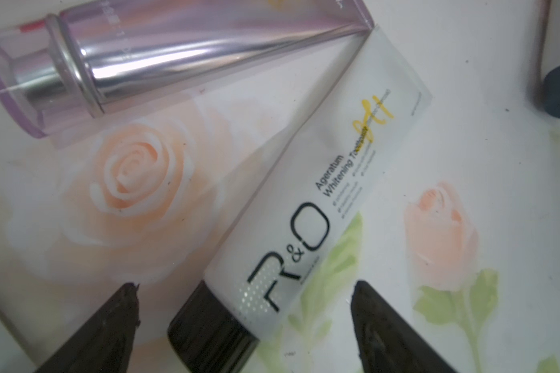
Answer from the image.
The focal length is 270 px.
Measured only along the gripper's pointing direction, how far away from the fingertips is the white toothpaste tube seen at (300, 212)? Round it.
2 cm.
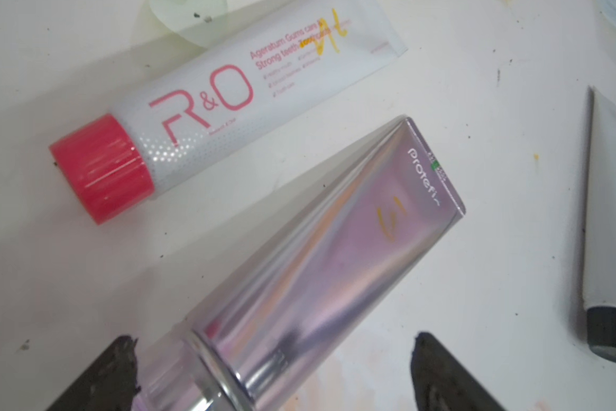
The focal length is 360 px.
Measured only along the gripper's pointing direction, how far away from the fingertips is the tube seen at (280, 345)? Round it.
2 cm.
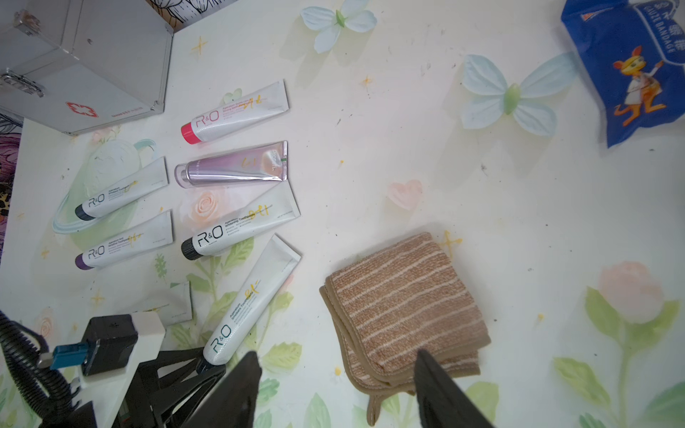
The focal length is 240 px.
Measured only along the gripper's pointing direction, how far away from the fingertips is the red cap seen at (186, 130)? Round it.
31 cm.
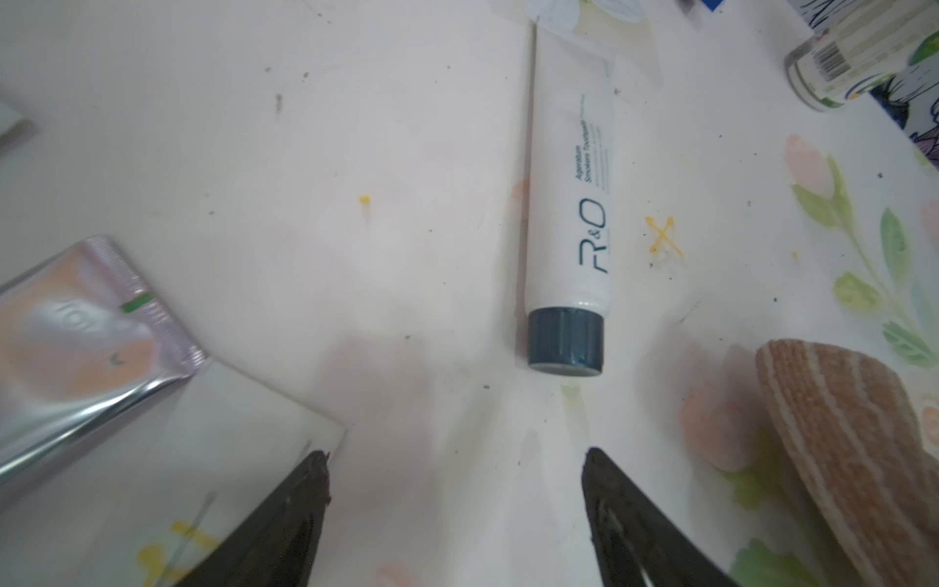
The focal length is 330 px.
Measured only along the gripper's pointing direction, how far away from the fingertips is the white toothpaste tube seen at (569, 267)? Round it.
6 cm.
